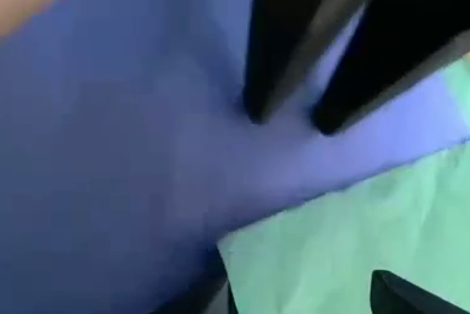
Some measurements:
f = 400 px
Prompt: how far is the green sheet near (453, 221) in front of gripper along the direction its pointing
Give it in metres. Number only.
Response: 0.082

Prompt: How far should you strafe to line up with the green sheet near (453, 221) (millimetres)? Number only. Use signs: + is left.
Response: -79

